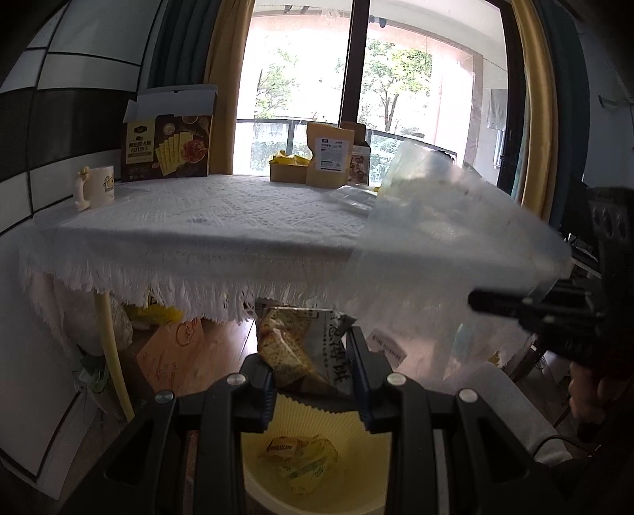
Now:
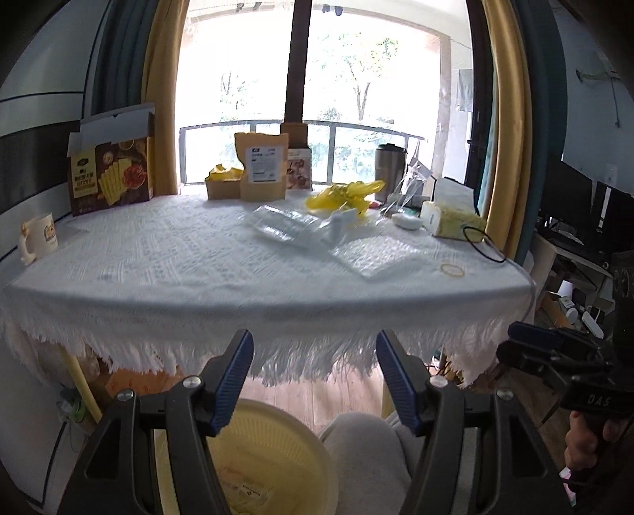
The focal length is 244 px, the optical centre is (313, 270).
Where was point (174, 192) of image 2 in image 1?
[230, 174]
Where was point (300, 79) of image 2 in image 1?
[357, 81]
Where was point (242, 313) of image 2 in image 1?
[363, 256]
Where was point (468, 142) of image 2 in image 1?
[500, 157]
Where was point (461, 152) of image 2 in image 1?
[489, 169]
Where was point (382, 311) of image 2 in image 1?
[463, 268]
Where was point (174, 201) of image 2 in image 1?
[234, 179]
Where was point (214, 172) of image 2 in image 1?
[279, 156]
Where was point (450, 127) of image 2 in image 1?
[479, 144]
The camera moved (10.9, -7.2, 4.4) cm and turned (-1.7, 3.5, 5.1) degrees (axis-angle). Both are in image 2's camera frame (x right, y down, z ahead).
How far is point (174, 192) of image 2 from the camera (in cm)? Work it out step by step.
Match in image 1: (230, 174)
Lens distortion: too large to triangulate
Depth ≈ 74.6 cm
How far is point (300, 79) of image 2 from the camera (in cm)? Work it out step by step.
Match in image 1: (357, 81)
Lens distortion: too large to triangulate
Depth ≈ 70.1 cm
